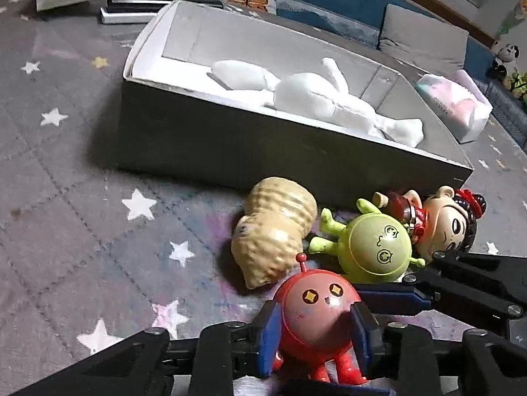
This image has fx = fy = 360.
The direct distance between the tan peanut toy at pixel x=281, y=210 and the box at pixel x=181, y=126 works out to 8.3 centimeters.
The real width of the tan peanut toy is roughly 3.9 centimeters.
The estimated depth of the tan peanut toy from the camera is 21.4 centimeters.
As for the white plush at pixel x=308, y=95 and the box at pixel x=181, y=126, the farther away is the white plush.
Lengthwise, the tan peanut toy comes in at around 7.1 centimeters.
